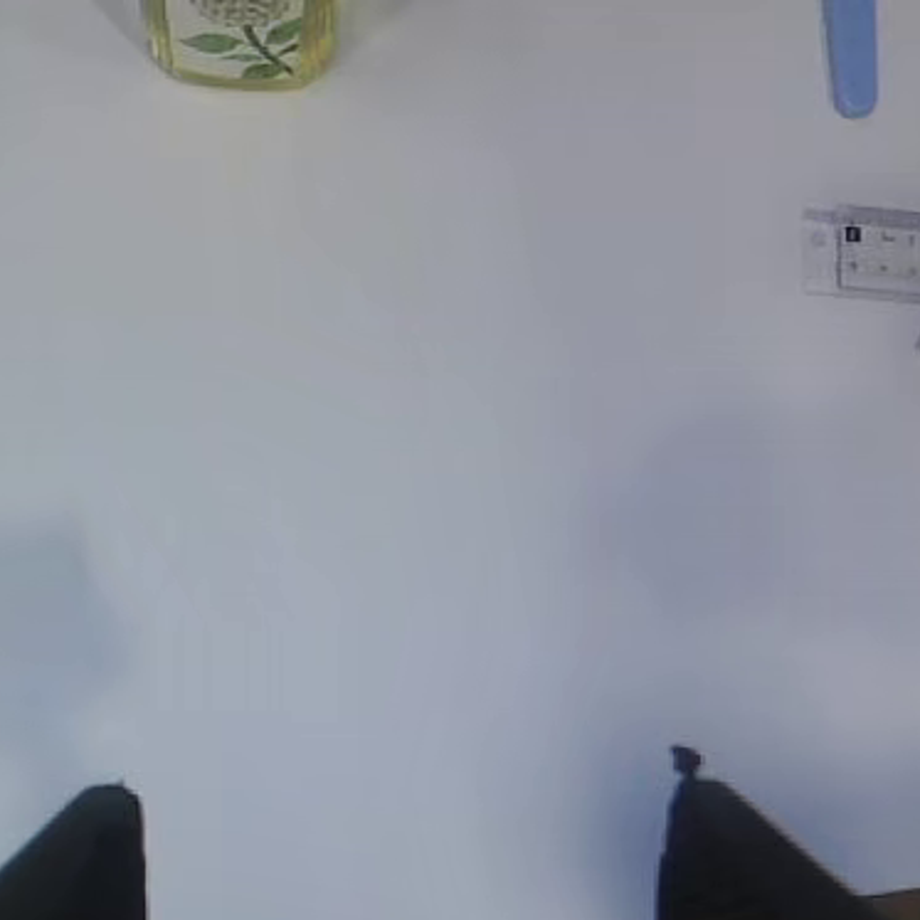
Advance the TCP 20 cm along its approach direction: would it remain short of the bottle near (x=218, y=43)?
yes
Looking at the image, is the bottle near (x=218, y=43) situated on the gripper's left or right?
For the bottle near (x=218, y=43), it's left.
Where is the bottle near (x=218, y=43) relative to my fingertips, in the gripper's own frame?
You'd move 5.4 cm left, 8.4 cm up and 29.7 cm forward.
